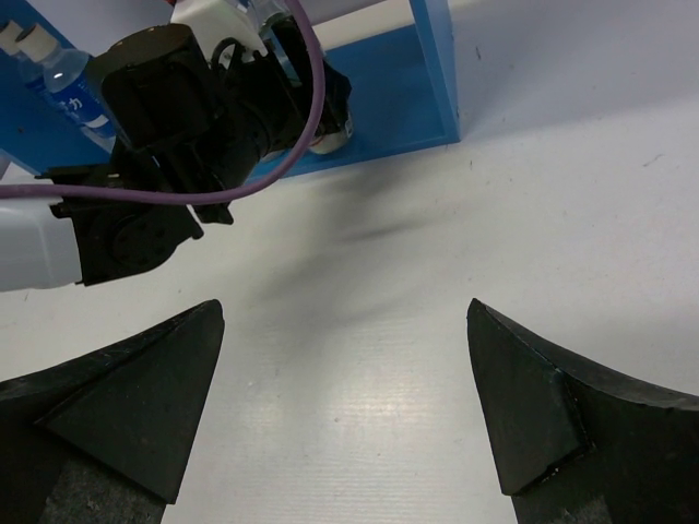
Query: Find the depth of the spot at pixel (198, 437).
Result: about 390mm
Query: What's the z-distance of the spot at pixel (376, 416) from the camera?
Result: about 340mm
Query: Work out how far the spot at pixel (45, 66) is from the camera's viewpoint.
Result: about 431mm
Query: How far does the spot at pixel (403, 52) lie from the point of view of this shot?
Result: about 510mm
Query: From the camera's viewpoint, is the spot at pixel (19, 428) closer in than the spot at pixel (122, 489)? Write 1 for yes and 0 for no.
Result: 1
